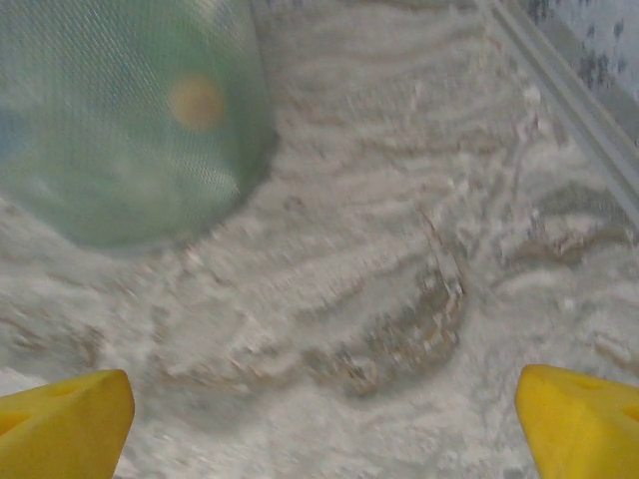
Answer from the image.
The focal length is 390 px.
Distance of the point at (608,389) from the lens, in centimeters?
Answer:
The point at (608,389) appears at a camera distance of 7.6 cm.
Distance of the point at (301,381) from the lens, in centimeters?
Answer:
The point at (301,381) appears at a camera distance of 24.1 cm.
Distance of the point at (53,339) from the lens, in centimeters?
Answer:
The point at (53,339) appears at a camera distance of 27.2 cm.
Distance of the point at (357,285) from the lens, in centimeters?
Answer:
The point at (357,285) appears at a camera distance of 26.8 cm.
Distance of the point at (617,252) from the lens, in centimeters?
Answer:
The point at (617,252) appears at a camera distance of 26.0 cm.
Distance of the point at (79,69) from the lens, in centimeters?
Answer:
The point at (79,69) appears at a camera distance of 15.3 cm.
